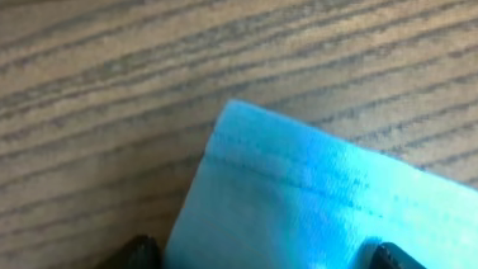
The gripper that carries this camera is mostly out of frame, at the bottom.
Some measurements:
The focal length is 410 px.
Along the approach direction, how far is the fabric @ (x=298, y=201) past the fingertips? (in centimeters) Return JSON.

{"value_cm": 0.9}

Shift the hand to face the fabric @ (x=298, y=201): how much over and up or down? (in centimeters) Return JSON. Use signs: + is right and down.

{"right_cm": 0.8, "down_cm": -1.0}

